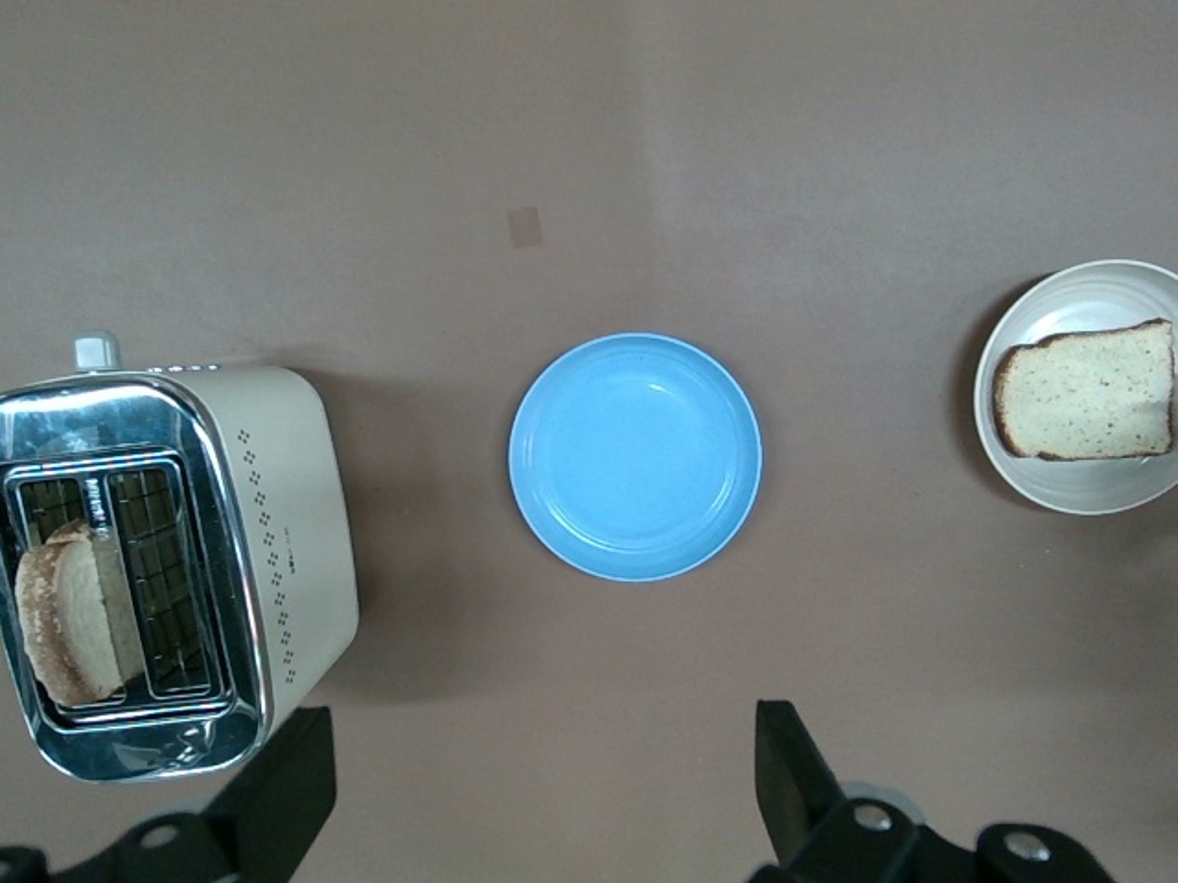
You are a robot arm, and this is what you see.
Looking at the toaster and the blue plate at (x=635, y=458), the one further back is the blue plate.
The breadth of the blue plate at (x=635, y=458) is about 201 mm.
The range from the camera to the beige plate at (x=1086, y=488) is 572 mm.
